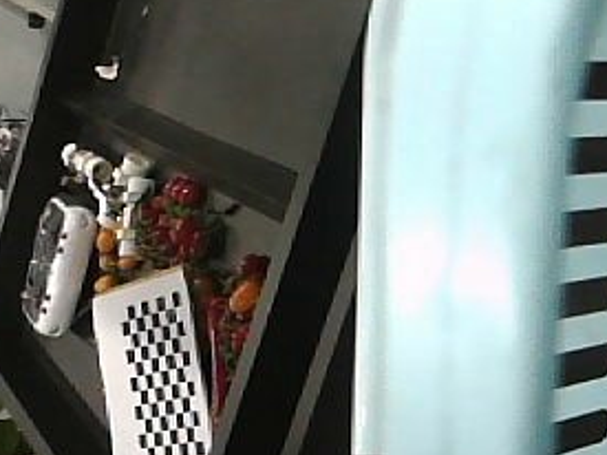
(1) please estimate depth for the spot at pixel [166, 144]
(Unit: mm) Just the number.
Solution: 1207
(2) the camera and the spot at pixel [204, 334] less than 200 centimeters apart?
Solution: Yep
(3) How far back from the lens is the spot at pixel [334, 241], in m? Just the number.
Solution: 0.937
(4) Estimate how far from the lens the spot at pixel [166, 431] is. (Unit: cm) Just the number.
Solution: 114.3
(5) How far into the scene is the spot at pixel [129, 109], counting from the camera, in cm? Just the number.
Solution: 136.4
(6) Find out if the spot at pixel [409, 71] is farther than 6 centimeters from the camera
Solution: Yep
